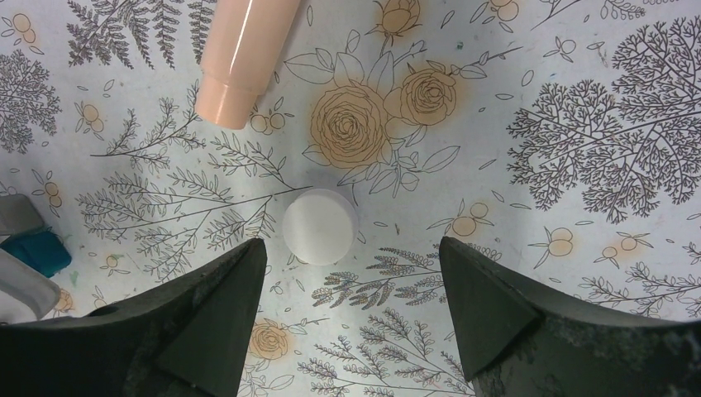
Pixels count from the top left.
### Give the lateral move that would center the gripper on the cap at column 225, row 102. Answer in a sentence.
The side-to-side move that centers the gripper on the cap at column 225, row 102 is 58 millimetres to the left.

### sideways move needed to align with the bottle at column 251, row 22? Answer in a sentence.
Measured left/right from the fingertips, the bottle at column 251, row 22 sits 42 millimetres to the left.

### How far ahead of your fingertips is the bottle at column 251, row 22, counting only the way the gripper faces? Answer in a sentence.
Only counting the approach direction, the bottle at column 251, row 22 is forward of the fingertip plane by 71 millimetres.

